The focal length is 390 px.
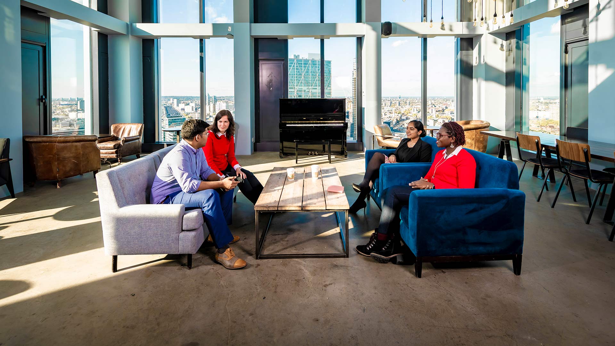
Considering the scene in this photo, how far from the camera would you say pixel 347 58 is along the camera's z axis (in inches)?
411

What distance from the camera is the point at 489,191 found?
9.00 ft

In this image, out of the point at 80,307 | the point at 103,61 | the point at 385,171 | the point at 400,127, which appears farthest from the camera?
the point at 400,127

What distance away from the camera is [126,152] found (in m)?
8.27

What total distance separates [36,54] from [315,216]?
6.17 metres

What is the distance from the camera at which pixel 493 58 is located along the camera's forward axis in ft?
31.0

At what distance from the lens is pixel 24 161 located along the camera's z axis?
20.2ft

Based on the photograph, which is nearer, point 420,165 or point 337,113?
point 420,165

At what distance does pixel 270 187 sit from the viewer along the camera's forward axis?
12.6 ft

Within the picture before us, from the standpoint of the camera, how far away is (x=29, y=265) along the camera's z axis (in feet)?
10.3

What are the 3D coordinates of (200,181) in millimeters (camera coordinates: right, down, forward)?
(-878, 70, 3236)

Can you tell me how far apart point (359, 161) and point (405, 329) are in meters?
6.45

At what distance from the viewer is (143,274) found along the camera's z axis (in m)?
2.95

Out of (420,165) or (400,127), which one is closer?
(420,165)

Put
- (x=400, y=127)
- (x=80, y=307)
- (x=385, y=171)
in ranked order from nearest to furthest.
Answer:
1. (x=80, y=307)
2. (x=385, y=171)
3. (x=400, y=127)

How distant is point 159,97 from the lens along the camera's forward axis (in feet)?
34.0

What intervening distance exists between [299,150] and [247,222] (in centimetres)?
531

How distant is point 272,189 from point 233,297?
1.35m

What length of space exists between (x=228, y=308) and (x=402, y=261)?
141 cm

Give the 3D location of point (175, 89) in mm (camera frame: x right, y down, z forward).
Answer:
(-3499, -2204, 10367)

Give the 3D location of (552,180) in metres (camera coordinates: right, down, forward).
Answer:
(3.83, 0.11, 6.14)

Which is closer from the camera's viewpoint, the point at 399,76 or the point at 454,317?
the point at 454,317

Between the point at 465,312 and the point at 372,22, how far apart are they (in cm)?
861
